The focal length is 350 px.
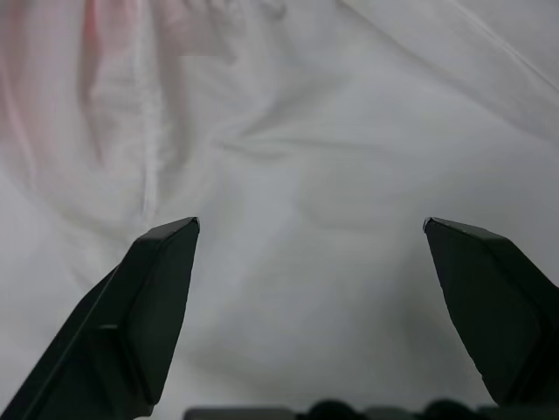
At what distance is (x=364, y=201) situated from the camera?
15.6 cm

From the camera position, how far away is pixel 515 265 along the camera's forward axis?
6.9 centimetres

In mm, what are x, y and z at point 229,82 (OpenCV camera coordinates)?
(-28, -76, 201)

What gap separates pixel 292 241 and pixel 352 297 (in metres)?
0.037

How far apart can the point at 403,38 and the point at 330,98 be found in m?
0.054

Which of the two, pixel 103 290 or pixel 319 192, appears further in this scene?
pixel 319 192

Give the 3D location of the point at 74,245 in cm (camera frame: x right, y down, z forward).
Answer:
(-11.0, 1.8, 18.6)

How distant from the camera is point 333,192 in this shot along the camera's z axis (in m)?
0.162

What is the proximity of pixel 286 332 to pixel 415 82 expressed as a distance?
139 mm

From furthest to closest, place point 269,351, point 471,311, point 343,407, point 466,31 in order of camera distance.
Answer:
point 466,31
point 269,351
point 471,311
point 343,407

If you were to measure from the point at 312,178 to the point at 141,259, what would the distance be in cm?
11.1

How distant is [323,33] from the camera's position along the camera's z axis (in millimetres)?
202

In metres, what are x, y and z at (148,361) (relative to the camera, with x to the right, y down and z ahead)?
(-0.025, 0.029, 0.066)

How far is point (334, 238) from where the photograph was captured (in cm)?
15.3

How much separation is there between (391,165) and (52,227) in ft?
0.613

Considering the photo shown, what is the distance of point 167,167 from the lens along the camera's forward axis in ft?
0.612

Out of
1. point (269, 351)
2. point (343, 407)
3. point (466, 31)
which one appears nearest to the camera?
point (343, 407)

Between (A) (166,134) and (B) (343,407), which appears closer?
(B) (343,407)

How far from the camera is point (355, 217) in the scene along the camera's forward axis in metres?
0.154

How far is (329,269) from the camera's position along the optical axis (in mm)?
147

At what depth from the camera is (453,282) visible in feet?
0.287

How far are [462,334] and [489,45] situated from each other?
15.4 centimetres

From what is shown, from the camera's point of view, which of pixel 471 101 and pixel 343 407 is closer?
pixel 343 407
